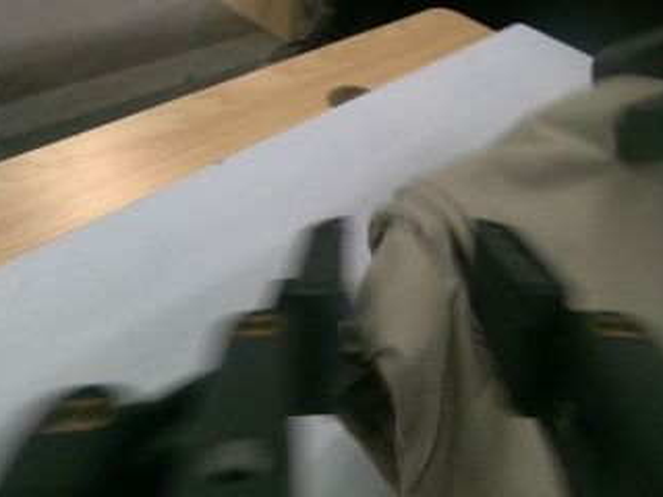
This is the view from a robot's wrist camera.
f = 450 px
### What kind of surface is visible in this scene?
The surface is a wooden table with a white covering over part of it.

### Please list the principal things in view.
Beige fabric, dark gripper jaws, white covering, wooden tabletop

### Checking: how far is the surface at (75, 44) from the surface at (100, 193)?
67.1 inches

### Measure how far the beige cloth near (587, 270) and the surface at (309, 79) are from each other.
12.9 inches

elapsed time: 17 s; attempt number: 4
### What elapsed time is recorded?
The recorded elapsed time is 17 seconds.

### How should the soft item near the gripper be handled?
It should be grasped gently by a fold and lifted slowly so that it does not slip or snag.

